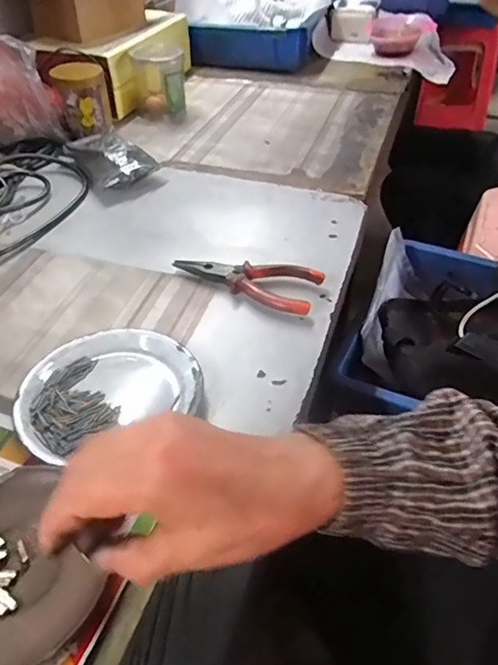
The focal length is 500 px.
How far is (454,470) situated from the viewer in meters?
0.268

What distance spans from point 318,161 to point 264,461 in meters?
0.559

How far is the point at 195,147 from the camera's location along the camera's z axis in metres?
0.731

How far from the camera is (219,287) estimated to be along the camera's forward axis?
483 mm

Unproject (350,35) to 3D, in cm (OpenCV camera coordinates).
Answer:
(23.9, -70.1, 117.0)

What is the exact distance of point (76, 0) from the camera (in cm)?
74.3

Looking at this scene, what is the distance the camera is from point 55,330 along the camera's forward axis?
44.4cm

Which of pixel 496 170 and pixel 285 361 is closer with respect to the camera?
pixel 285 361

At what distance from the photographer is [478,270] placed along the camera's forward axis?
0.673 m

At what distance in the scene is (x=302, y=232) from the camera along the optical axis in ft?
1.873

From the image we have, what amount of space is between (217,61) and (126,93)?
0.361m

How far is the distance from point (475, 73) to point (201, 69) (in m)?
1.765

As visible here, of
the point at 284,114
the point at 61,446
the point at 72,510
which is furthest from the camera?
the point at 284,114

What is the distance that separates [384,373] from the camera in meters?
0.599

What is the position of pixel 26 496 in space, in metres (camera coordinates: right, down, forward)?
(-0.139, 0.102, 0.313)

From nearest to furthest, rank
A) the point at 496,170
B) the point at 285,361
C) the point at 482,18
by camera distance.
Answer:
the point at 285,361 → the point at 496,170 → the point at 482,18

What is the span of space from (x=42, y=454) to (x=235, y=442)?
6.91 inches

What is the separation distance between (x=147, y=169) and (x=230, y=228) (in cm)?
15.5

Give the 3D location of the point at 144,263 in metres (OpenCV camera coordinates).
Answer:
(-0.113, -0.075, 0.541)

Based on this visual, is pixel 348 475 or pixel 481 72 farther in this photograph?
pixel 481 72

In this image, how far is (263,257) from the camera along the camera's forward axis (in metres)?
0.533

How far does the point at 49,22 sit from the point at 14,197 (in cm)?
38.7

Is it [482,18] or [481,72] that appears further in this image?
[481,72]
